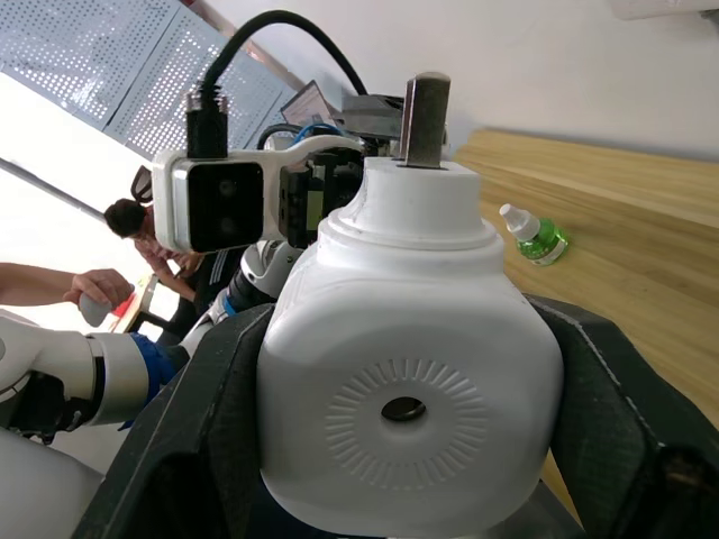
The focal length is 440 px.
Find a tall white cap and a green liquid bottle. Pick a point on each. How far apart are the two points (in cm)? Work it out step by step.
Tall white cap: at (522, 224), depth ~ 42.2 cm
Green liquid bottle: at (543, 241), depth ~ 42.6 cm
Gap in the image plane ~ 2.8 cm
Depth gap = 42.6 - 42.2 = 0.4 cm
Distance = sqrt(gap in the image plane**2 + depth gap**2) = sqrt(2.8**2 + 0.4**2) = 2.8 cm
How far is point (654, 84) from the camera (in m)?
0.33
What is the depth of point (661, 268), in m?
0.34
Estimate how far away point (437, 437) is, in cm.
8.1
